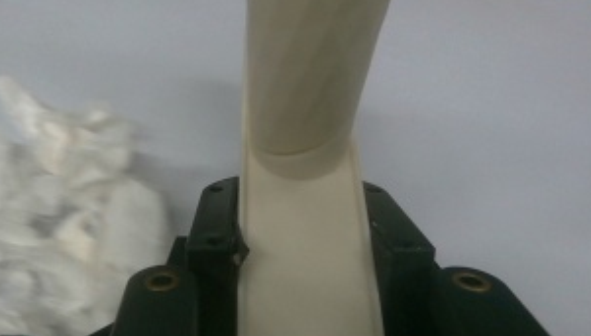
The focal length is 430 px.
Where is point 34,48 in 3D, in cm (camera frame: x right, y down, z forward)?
(-15.1, -7.0, 23.4)

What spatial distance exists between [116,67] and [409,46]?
171mm

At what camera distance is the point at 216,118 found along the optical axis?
0.22m

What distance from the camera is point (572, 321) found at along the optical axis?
0.18 meters

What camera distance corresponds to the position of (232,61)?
244 mm

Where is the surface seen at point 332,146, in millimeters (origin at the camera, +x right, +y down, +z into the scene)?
(8, -4, 92)

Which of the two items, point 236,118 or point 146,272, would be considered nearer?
point 146,272

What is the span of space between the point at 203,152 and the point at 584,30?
251 mm

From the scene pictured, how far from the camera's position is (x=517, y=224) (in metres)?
0.20

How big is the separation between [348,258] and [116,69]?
19.8 cm

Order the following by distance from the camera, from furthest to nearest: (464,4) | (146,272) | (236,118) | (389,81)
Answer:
(464,4), (389,81), (236,118), (146,272)

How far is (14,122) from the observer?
7.86 inches

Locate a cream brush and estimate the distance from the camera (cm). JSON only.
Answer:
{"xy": [311, 281], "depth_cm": 8.0}

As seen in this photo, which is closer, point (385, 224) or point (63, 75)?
point (385, 224)

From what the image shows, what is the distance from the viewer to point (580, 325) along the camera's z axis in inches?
6.97

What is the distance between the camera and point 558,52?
276 millimetres

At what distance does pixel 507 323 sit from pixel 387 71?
20.3cm

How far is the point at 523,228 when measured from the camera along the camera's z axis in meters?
0.20
